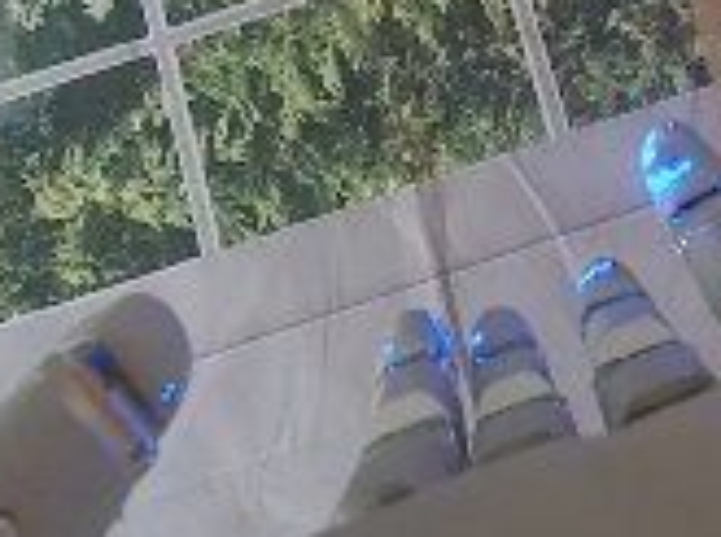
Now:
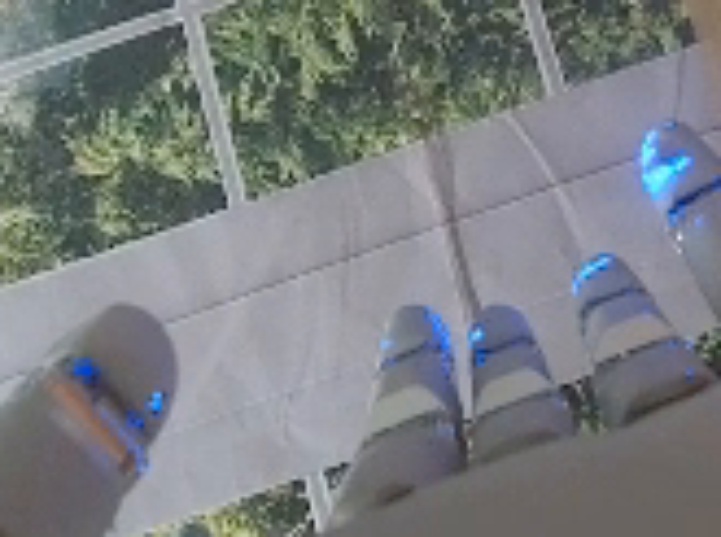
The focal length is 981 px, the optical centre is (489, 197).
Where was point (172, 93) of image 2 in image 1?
[143, 130]
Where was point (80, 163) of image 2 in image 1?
[41, 205]
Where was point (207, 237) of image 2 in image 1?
[178, 288]
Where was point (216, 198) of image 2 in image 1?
[188, 245]
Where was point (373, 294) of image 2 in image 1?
[356, 353]
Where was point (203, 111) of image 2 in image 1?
[176, 150]
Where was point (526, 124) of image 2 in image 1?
[525, 168]
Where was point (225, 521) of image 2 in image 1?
out of view
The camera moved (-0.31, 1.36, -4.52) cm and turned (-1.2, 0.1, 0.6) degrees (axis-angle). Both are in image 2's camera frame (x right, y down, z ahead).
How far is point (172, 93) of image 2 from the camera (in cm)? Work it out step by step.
Match in image 1: (143, 130)
Lens distortion: small, but non-square pixels can throw off triangulation
Estimated depth ≈ 57.2 cm
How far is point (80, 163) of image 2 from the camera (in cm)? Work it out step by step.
Match in image 1: (41, 205)
Lens distortion: small
With the camera's turn undone = (41, 205) rotated by (1.2, -0.1, -0.6) degrees = (39, 189)
Disparity in x = 39 - 80 = -41 px
Pixels from centre = 39 - 489 = -450 px
Depth = (focal length × move right - pixels from centre × move ahead) / disparity = (981 × (-0.31) - (-450) × (-4.52)) / (-41) = (-304.11 - 2034) / (-41) = -2338.11 / (-41) = 57.0 cm
